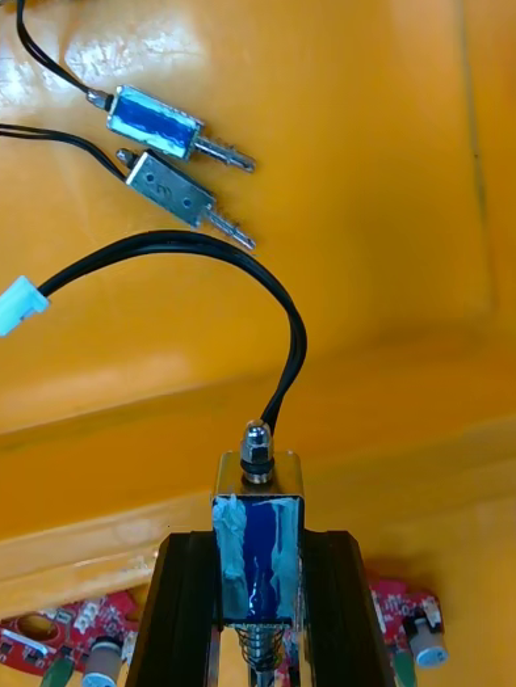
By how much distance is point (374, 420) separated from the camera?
174 mm

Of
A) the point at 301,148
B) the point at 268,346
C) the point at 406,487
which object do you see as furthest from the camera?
the point at 268,346

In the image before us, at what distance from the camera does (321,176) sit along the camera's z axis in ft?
0.630

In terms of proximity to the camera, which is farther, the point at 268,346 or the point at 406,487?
the point at 268,346

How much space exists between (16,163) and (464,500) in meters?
0.195

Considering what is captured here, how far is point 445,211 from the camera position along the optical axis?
19.9cm

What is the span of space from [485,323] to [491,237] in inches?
1.38

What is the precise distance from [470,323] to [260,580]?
0.153m

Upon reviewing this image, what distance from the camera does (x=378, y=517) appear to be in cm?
17.0

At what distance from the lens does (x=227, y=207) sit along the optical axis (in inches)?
7.67

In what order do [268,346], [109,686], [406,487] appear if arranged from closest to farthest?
[406,487], [268,346], [109,686]

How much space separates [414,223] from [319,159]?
4.6 cm

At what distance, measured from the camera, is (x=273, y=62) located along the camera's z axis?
0.177m

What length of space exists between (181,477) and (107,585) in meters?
0.043

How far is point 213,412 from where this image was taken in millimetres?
204

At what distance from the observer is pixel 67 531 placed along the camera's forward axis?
0.546 feet

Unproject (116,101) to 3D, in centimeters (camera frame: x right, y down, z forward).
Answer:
(-4.7, -8.0, 16.4)

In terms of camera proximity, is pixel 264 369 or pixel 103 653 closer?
pixel 264 369

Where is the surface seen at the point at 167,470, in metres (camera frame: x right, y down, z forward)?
(-0.030, 0.042, 0.178)

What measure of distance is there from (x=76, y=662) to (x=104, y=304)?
0.182 metres

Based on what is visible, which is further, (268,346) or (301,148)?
(268,346)

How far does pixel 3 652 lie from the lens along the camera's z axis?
0.262 metres

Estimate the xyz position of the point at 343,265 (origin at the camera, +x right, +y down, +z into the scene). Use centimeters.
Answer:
(3.4, -3.1, 20.5)
